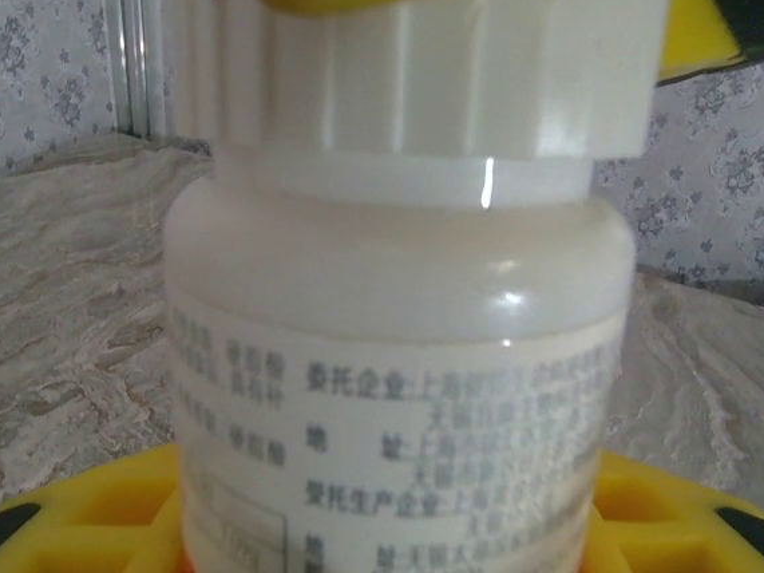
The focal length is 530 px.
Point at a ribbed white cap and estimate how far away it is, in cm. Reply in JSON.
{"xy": [530, 67], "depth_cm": 4.2}
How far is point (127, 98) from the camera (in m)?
0.61
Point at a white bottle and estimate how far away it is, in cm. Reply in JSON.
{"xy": [400, 272], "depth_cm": 4.3}
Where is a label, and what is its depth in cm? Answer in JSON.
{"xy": [337, 455], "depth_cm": 4.5}
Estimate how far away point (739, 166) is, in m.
0.49
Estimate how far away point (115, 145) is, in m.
0.55
